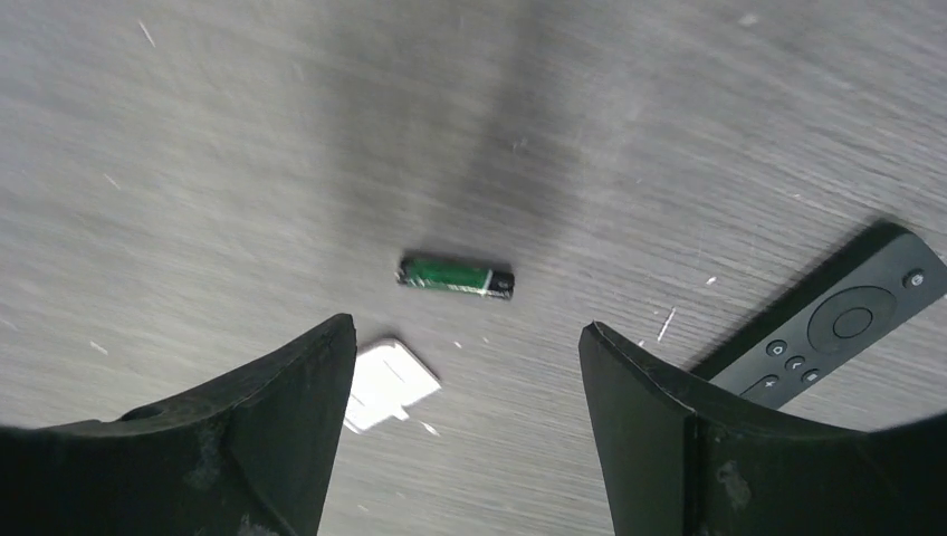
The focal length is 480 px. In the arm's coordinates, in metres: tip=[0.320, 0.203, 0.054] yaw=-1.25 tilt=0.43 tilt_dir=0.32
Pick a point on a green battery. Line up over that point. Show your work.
Green battery: pixel (426, 273)
Spot straight below the gripper: (468, 271)
Gap right in the picture: about -0.016 m
Gap up in the picture: about 0.000 m
Picture right, in the arm's axes = (cos(yaw), sin(yaw)) = (cos(-1.25), sin(-1.25)) = (0.315, -0.949)
Picture up, in the arm's axes = (-sin(yaw), cos(yaw)) = (0.949, 0.315)
Move = gap right * picture right + gap up * picture up = -0.016 * (0.315, -0.949) + 0.000 * (0.949, 0.315) = (-0.005, 0.015) m
Goal = tip + move = (0.320, 0.203) + (-0.005, 0.015) = (0.315, 0.218) m
Distance to move = sqrt((-0.005)^2 + 0.015^2) = 0.016 m
Lined up before moving (within 0.02 m)? 0.016 < 0.02, so yes
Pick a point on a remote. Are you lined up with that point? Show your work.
Remote: pixel (879, 279)
Spot straight below the gripper: (468, 271)
Gap right in the picture: about 0.150 m
Gap up in the picture: about 0.002 m
Picture right, in the arm's axes = (cos(yaw), sin(yaw)) = (cos(-1.25), sin(-1.25)) = (0.315, -0.949)
Picture up, in the arm's axes = (-sin(yaw), cos(yaw)) = (0.949, 0.315)
Move = gap right * picture right + gap up * picture up = 0.150 * (0.315, -0.949) + 0.002 * (0.949, 0.315) = (0.049, -0.142) m
Goal = tip + move = (0.320, 0.203) + (0.049, -0.142) = (0.369, 0.061) m
Distance to move = sqrt(0.049^2 + (-0.142)^2) = 0.150 m
Lined up (within 0.02 m)? 0.150 >= 0.02, so no
